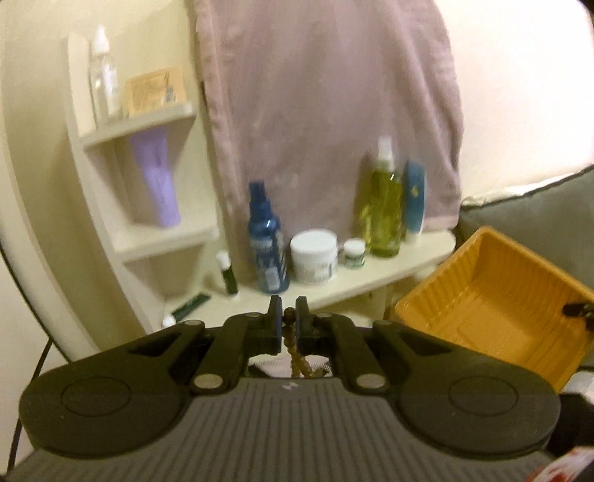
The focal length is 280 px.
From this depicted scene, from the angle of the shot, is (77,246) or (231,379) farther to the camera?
(77,246)

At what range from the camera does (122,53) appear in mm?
234

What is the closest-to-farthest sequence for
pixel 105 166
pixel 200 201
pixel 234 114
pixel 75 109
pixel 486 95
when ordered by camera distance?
pixel 75 109 → pixel 105 166 → pixel 234 114 → pixel 200 201 → pixel 486 95

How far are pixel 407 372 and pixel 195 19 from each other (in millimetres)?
366

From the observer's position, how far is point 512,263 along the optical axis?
0.327m

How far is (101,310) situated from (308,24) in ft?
1.645

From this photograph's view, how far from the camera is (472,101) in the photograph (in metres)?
0.436

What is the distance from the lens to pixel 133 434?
3.7 centimetres

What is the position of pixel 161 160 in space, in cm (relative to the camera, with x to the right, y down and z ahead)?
(-13.4, -7.7, 26.2)

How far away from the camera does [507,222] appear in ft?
1.216

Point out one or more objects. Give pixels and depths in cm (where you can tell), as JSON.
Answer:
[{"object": "bead string", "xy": [293, 343]}, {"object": "blue bottle", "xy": [268, 252], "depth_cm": 33.2}]

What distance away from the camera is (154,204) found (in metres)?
0.270

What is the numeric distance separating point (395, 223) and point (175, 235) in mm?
286

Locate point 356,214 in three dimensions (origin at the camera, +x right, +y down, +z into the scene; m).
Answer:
(0.097, -0.030, 0.401)

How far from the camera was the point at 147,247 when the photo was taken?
0.834 feet

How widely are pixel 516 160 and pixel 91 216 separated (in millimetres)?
875

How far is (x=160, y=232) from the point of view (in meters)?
0.275

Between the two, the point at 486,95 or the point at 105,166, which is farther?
the point at 486,95
